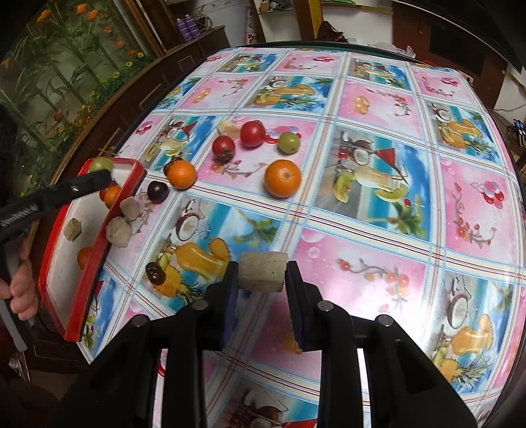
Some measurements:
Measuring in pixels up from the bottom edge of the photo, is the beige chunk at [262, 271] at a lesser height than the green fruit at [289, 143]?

yes

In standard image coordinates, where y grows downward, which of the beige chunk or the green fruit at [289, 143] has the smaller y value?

the green fruit

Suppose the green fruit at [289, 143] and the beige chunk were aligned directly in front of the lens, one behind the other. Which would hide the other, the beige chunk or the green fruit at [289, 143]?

the beige chunk

